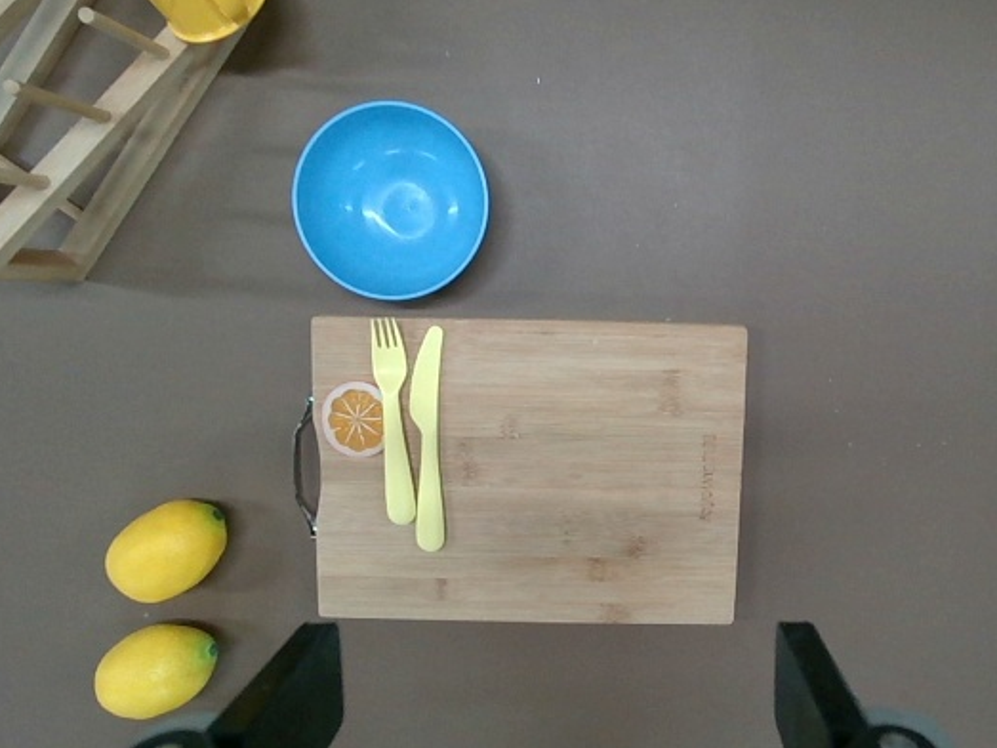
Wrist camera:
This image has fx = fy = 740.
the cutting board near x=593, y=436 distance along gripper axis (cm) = 40.3
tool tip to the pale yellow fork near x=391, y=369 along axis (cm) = 39.4
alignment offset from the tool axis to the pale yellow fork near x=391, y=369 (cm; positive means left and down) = [15.2, -2.0]
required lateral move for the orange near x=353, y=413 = left
